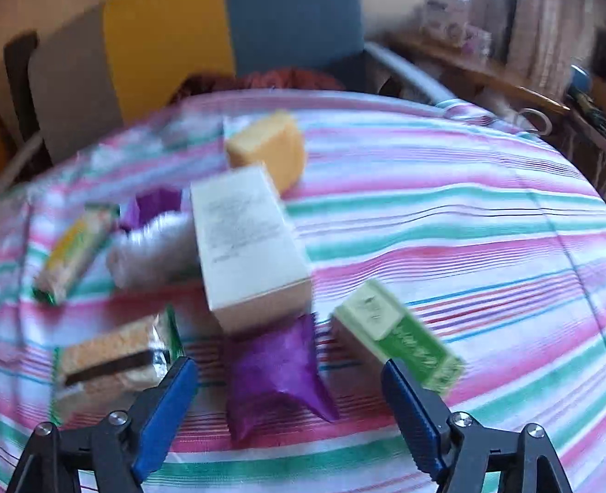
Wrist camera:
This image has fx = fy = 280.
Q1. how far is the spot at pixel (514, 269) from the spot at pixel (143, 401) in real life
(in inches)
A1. 10.1

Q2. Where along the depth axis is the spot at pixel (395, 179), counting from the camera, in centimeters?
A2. 24.8

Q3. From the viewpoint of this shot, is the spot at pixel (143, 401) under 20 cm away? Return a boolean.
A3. True

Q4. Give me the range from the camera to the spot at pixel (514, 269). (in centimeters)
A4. 18.6

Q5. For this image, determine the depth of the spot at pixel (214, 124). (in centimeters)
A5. 30.7

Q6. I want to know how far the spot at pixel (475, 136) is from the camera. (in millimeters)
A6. 318

